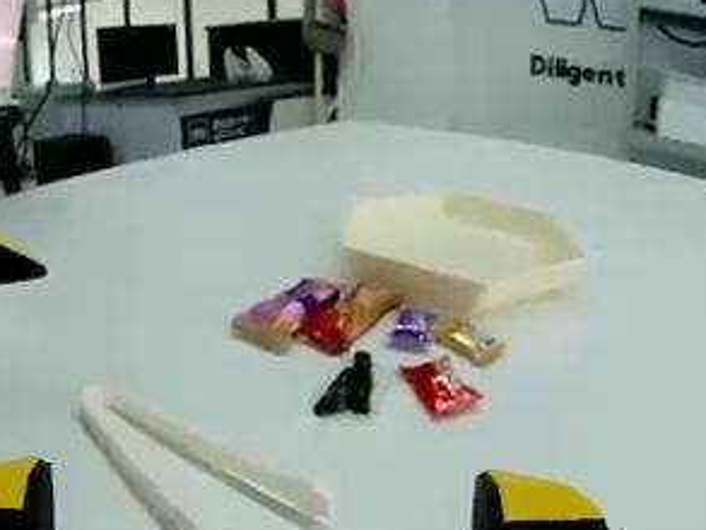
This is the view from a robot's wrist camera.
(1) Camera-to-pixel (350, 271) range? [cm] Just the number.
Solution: 40.5
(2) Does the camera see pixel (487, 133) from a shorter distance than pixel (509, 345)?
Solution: no
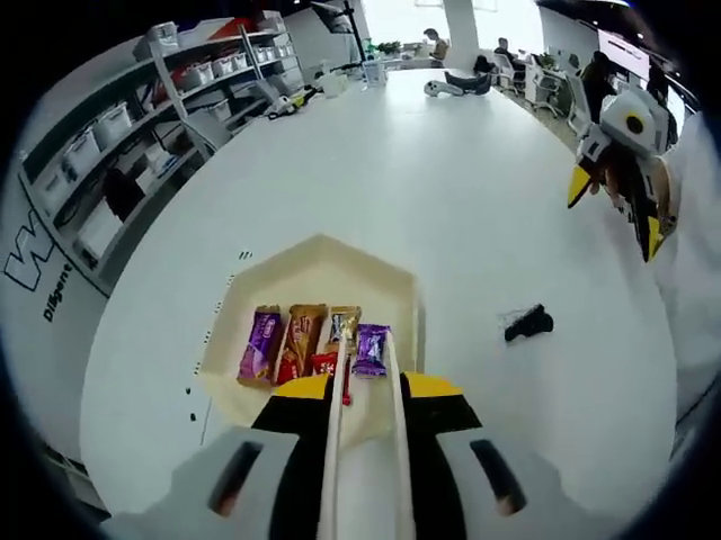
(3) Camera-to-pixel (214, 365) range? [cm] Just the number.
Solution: 18.4
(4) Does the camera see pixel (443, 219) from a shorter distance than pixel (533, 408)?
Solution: no
